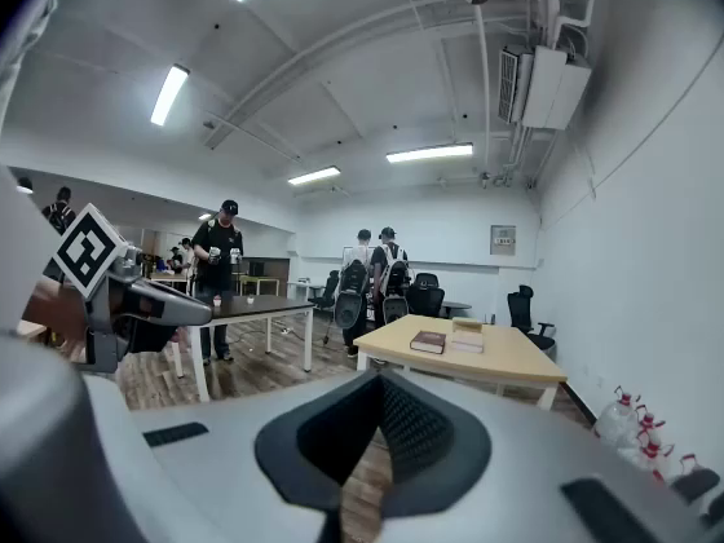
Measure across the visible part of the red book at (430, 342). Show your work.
True size ≈ 16.2 cm
Endpoints: (412, 340), (445, 344)
Size in pixels = √((445 − 412)² + (344 − 340)²) = 33 px
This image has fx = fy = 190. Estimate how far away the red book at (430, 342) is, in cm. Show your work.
Depth = focal length × true size ÷ size in pixels = 190 × 16.2 ÷ 33 = 93.3 cm
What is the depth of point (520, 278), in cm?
305.3
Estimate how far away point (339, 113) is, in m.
2.41
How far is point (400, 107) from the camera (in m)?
2.21
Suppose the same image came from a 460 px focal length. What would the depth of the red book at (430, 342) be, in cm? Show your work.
Depth = focal length × true size ÷ size in pixels = 460 × 16.2 ÷ 33 = 225.8 cm
